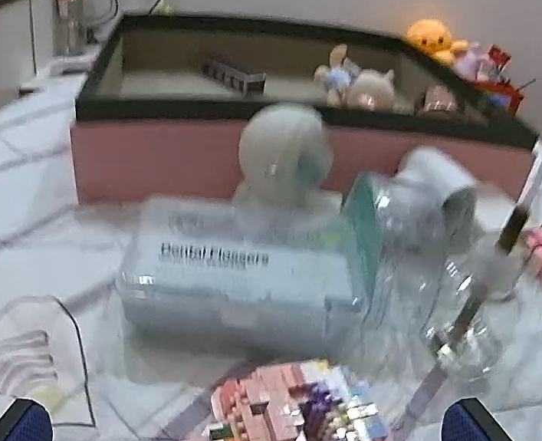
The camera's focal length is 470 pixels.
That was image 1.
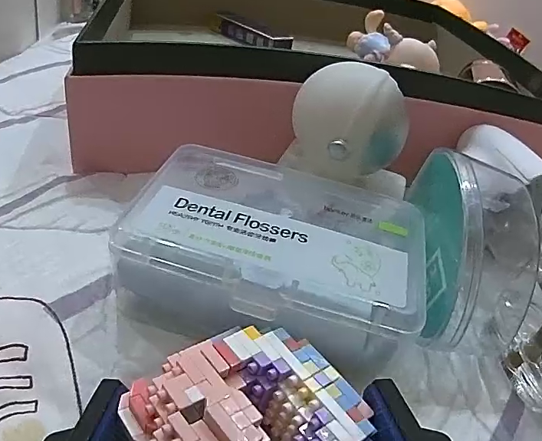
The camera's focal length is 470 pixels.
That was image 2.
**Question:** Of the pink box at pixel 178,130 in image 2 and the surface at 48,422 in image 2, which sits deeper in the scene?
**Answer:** pink box at pixel 178,130 in image 2

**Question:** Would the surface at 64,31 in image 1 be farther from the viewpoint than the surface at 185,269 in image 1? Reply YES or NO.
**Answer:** YES

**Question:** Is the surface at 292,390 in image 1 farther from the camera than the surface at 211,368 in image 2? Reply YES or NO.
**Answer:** YES

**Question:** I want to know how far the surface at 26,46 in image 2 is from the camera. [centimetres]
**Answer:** 108.2

